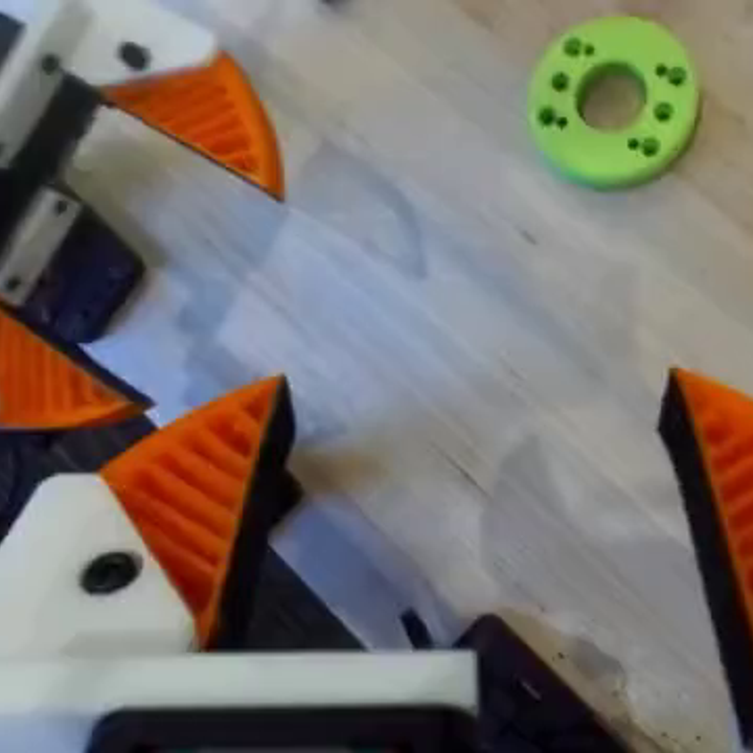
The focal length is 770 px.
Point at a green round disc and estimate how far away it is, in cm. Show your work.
Location: (630, 44)
Endpoints: (528, 102), (697, 102)
Apparent size = 697 - 528 = 169 px
Real size ≈ 8.8 cm
Depth = focal length * real size / apparent size = 770 * 8.8 / 169 = 40.1 cm
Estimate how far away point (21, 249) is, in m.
0.325
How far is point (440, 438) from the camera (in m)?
0.439
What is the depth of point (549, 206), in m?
0.429
